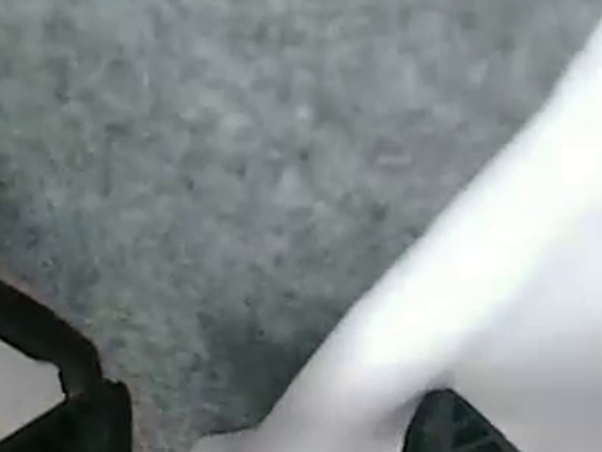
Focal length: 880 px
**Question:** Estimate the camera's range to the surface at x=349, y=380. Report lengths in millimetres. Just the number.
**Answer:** 127

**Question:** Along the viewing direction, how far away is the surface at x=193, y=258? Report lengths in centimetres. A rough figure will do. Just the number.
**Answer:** 13

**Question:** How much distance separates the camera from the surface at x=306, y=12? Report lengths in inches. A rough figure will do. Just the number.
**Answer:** 4

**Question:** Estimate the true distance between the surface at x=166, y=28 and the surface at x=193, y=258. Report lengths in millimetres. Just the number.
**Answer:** 36

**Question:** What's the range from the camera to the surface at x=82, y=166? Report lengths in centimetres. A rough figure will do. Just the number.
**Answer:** 12

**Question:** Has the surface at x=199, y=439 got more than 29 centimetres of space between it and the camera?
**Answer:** no

